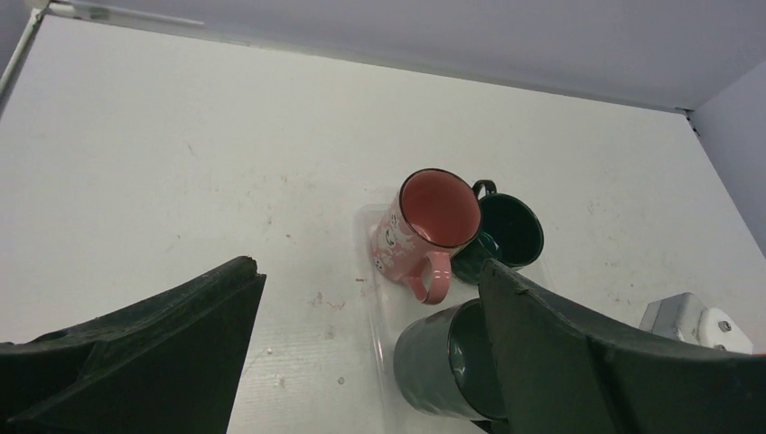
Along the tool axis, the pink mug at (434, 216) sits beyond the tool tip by 209 millimeters.
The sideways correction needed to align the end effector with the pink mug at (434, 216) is 64 millimeters right.
